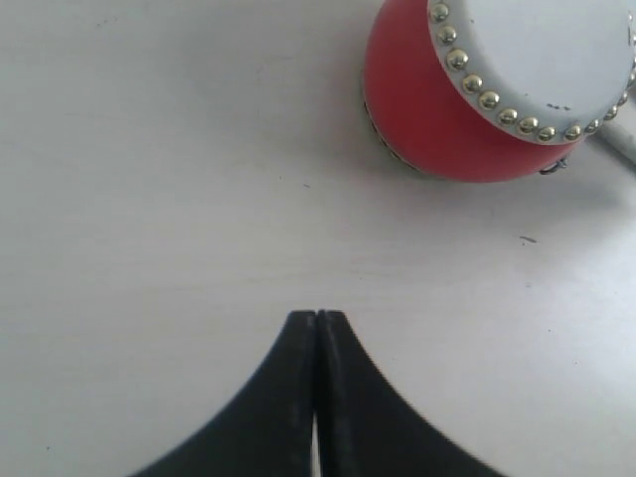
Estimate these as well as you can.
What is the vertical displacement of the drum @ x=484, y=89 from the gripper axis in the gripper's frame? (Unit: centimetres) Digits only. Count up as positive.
4.7
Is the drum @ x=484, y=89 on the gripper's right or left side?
right
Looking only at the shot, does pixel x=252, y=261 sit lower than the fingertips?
no
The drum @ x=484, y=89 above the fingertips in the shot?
yes
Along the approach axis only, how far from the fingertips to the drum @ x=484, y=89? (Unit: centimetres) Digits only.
13.4
